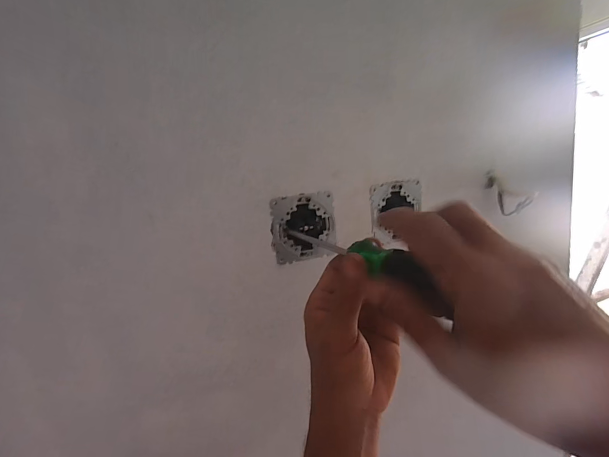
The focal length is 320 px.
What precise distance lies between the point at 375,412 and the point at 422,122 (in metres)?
0.314

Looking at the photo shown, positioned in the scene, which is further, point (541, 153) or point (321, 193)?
point (541, 153)

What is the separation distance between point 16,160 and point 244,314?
234 mm

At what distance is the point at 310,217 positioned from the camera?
13.72 inches

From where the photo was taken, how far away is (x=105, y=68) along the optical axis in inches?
10.79

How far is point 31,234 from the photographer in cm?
26.8

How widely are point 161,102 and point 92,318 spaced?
0.673 feet

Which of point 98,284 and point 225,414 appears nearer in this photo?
point 98,284

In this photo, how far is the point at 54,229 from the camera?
27.5cm

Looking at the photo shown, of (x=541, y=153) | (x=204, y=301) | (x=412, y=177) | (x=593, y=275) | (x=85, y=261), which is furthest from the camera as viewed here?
(x=593, y=275)

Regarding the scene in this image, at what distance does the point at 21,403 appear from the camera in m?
0.284

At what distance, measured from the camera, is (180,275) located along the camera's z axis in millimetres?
317

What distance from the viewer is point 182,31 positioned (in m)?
0.288

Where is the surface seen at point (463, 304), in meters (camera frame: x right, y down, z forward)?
(0.078, 0.037, 0.159)

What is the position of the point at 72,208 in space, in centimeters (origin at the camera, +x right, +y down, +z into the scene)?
(-19.8, -1.7, 27.6)

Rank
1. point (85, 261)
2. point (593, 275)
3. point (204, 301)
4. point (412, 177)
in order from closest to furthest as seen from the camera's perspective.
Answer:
point (85, 261) → point (204, 301) → point (412, 177) → point (593, 275)

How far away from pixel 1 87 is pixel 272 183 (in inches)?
8.86

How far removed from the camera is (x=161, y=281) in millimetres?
311

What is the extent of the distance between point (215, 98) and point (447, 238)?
245 mm

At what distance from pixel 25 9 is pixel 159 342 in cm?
30.0

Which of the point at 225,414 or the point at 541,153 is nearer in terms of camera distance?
the point at 225,414

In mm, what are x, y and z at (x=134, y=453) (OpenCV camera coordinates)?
(-169, 224, 321)

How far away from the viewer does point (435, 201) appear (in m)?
0.402
